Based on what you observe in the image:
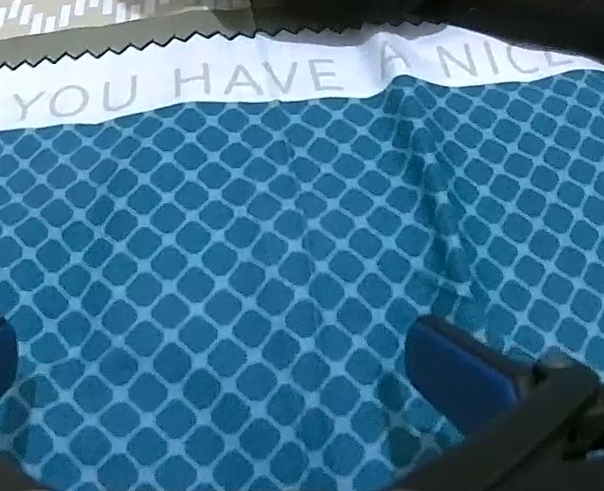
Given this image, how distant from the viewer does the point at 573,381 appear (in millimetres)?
95

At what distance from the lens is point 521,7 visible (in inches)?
11.58

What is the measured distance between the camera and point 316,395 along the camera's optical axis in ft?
0.66

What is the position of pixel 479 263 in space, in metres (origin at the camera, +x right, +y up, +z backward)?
(0.071, -0.008, -0.240)

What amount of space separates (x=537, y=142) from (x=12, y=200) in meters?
0.23

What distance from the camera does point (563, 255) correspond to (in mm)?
244

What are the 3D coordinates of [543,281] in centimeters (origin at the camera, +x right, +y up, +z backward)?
(9.8, -1.6, -23.8)

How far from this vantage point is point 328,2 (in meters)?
0.27

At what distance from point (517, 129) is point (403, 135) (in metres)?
0.06

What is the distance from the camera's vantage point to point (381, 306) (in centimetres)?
22.1

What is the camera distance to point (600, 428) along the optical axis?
9.2 centimetres

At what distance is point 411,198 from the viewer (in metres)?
0.25

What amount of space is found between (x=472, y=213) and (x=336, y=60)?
0.10 metres

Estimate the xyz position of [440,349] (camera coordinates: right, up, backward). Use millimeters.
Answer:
(31, -24, -135)

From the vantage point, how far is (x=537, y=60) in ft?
0.98
